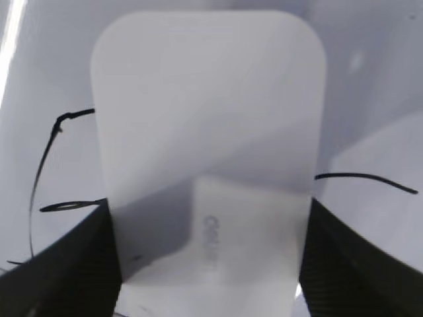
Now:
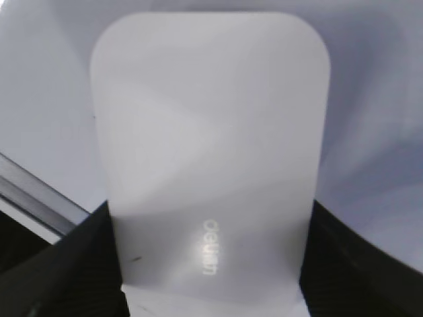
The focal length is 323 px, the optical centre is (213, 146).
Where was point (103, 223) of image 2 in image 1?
on the gripper
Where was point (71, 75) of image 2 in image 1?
out of view
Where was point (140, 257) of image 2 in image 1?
moved
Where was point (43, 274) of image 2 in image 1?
on the gripper
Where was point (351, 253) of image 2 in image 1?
on the gripper
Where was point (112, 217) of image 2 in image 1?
on the gripper
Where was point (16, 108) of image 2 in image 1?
out of view
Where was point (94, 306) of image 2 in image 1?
on the gripper
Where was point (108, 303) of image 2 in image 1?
on the gripper
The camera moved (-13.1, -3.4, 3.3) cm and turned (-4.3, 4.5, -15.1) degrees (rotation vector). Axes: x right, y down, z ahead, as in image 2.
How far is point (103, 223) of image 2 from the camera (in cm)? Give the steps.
In image 1: it moves with the camera, so can't triangulate
Depth by eye ~ 9.4 cm
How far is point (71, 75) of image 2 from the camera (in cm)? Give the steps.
In image 1: out of view, so can't triangulate
Depth by eye ~ 12.4 cm
